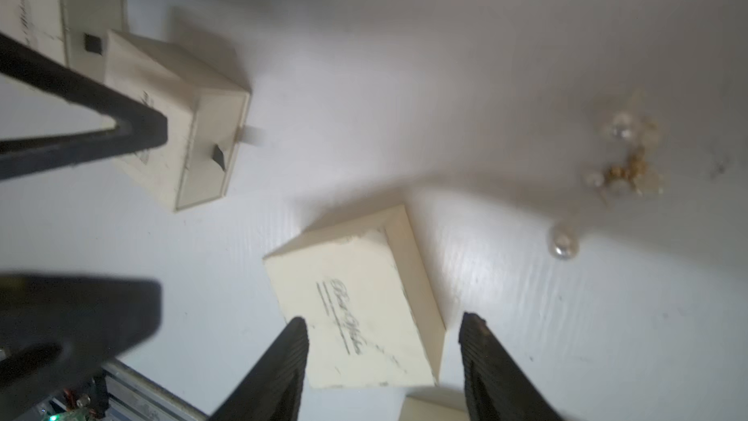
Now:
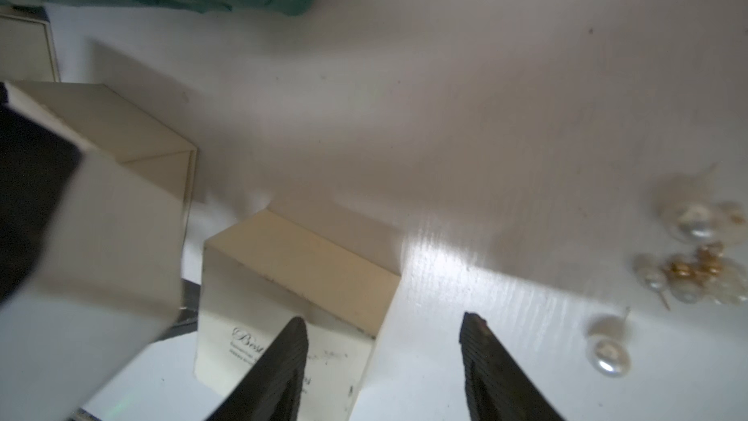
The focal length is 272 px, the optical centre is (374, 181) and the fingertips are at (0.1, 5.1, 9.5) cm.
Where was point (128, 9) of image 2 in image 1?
out of view
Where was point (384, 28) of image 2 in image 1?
out of view
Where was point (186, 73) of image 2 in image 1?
[239, 31]
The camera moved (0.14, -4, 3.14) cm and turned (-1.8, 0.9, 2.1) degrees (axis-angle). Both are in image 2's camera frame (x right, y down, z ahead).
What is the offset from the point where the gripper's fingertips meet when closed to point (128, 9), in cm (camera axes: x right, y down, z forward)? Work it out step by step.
In image 1: out of view, so can't triangulate
Estimated depth ≈ 13.7 cm
Right of the camera ≈ -12.5 cm
Down from the camera ≈ -8.1 cm
From the fingertips = (right, down, depth) - fingertips = (-12.5, -8.1, 13.7) - (0.1, 5.1, 9.5) = (-12.6, -13.2, 4.2) cm
If I closed now, would that point be between the fingertips? no
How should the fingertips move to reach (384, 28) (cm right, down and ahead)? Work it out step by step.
In image 1: out of view, so can't triangulate
Estimated depth ≈ 10.2 cm
Right of the camera ≈ 0.4 cm
Down from the camera ≈ -5.3 cm
From the fingertips = (right, down, depth) - fingertips = (0.4, -5.3, 10.2) - (0.1, 5.1, 9.5) = (0.3, -10.4, 0.7) cm
If I closed now, would that point be between the fingertips? no
